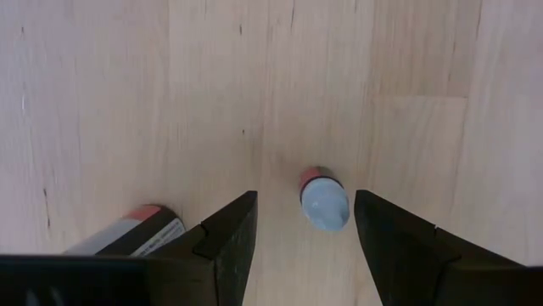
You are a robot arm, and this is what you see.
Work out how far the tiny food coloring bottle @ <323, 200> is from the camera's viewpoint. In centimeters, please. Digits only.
9.0
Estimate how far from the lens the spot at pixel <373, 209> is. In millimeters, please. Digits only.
88
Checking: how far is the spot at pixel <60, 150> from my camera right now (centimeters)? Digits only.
12.3
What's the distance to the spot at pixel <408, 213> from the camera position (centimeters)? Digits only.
8.3
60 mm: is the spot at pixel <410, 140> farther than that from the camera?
yes
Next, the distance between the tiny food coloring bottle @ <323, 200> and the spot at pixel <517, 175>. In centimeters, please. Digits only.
10.2
